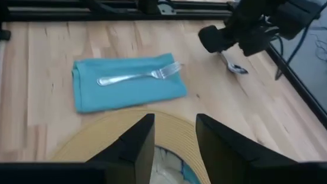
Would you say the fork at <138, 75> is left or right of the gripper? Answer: left
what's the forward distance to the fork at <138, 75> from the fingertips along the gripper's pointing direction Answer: 12.7in
